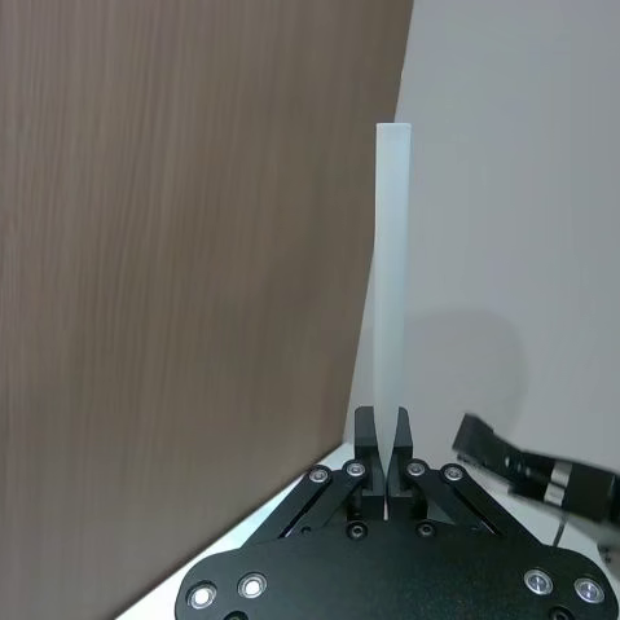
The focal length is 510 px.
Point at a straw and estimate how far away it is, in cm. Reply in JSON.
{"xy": [387, 329], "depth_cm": 14.7}
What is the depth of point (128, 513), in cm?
42.1
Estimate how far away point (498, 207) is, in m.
0.703
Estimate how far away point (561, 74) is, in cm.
64.5
